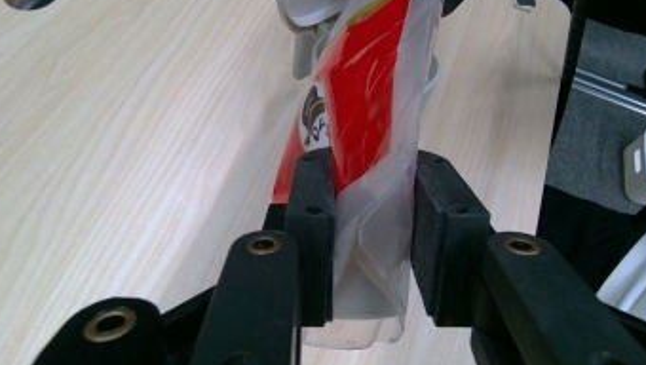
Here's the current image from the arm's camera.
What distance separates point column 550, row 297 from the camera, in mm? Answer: about 62 mm
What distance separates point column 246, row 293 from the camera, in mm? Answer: about 65 mm
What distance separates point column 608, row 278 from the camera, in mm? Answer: about 373 mm
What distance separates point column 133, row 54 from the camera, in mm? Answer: about 386 mm
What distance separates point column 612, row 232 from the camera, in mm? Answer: about 405 mm
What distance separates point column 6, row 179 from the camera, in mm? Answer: about 326 mm
